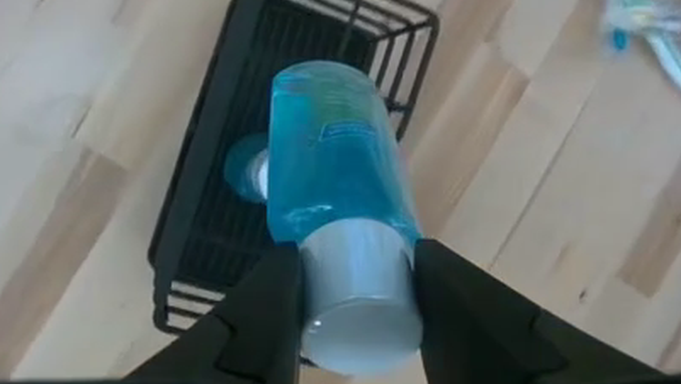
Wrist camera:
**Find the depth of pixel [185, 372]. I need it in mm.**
Somewhere near 59 millimeters.

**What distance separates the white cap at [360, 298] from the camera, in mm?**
Its depth is about 93 millimeters.

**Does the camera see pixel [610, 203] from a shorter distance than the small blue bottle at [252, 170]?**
nope

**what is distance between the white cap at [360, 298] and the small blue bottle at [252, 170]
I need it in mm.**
approx 188 millimeters

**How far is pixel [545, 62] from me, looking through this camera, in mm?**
356 millimeters.

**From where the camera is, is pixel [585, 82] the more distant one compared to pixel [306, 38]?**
yep

